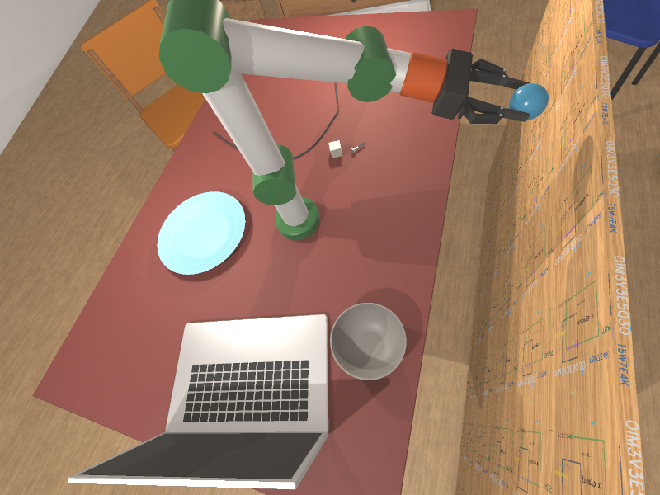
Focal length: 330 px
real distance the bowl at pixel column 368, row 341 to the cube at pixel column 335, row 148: 0.517 meters
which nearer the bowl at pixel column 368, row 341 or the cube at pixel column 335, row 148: the bowl
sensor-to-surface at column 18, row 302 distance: 2.039 meters
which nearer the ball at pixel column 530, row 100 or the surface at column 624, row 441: the surface at column 624, row 441
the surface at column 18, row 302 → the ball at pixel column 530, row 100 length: 2.752 meters
